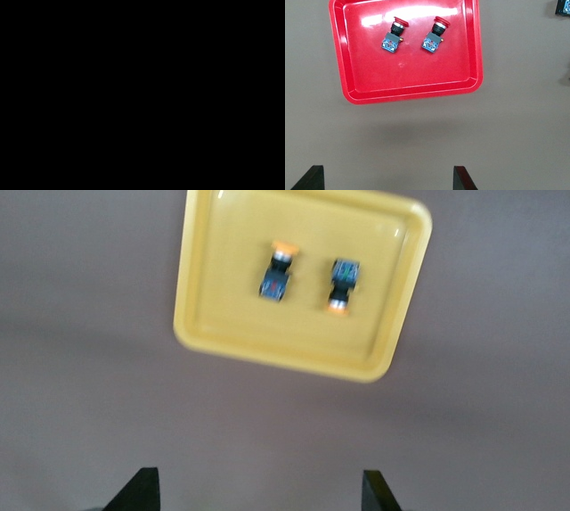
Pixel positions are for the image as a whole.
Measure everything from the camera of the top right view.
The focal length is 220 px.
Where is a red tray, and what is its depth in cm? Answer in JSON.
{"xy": [407, 88], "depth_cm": 54.0}
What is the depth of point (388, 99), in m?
0.520
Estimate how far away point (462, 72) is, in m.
0.530
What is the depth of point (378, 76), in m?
0.539
